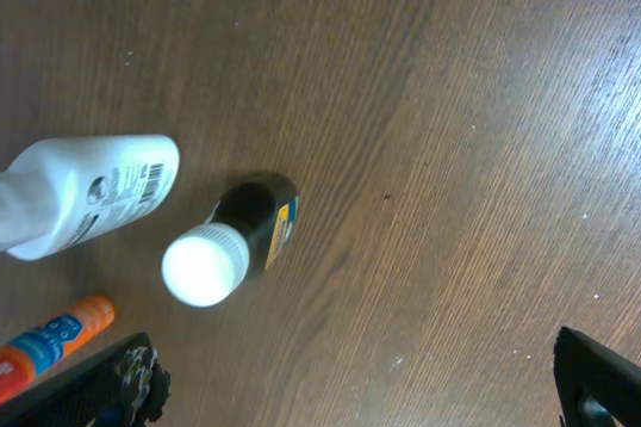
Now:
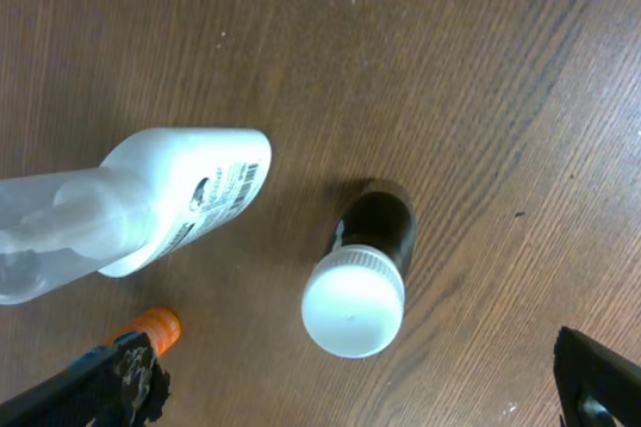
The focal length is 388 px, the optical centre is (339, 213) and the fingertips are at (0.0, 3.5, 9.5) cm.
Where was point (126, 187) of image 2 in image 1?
[28, 187]
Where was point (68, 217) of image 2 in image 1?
out of view
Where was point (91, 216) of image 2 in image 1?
out of view
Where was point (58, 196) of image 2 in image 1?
out of view
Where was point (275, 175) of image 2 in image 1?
[185, 172]
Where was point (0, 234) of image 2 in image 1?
out of view
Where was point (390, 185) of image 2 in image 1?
[279, 177]
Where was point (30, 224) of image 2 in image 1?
out of view
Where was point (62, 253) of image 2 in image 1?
out of view
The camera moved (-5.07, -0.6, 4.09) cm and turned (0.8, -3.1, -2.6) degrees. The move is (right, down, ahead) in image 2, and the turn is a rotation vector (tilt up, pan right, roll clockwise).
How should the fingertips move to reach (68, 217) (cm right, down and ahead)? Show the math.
Match in image 1: out of view, so can't triangulate
Depth by eye ~ 10.3 cm
Right of the camera = (x - centre x) * depth / focal length = (68 - 339) * 10.3 / 388 = -7.2 cm
Down from the camera = (y - centre y) * depth / focal length = (217 - 213) * 10.3 / 388 = 0.1 cm
From the fingertips = (right, down, depth) - fingertips = (-7.2, 0.1, 10.3) - (0.0, 3.5, 9.5) = (-7.2, -3.4, 0.8) cm
Between the fingers? no
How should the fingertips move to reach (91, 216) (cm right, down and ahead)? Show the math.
Match in image 1: out of view, so can't triangulate
Depth by eye ~ 10.8 cm
Right of the camera = (x - centre x) * depth / focal length = (91 - 339) * 10.8 / 388 = -6.9 cm
Down from the camera = (y - centre y) * depth / focal length = (216 - 213) * 10.8 / 388 = 0.1 cm
From the fingertips = (right, down, depth) - fingertips = (-6.9, 0.1, 10.8) - (0.0, 3.5, 9.5) = (-6.9, -3.4, 1.3) cm
Between the fingers? no
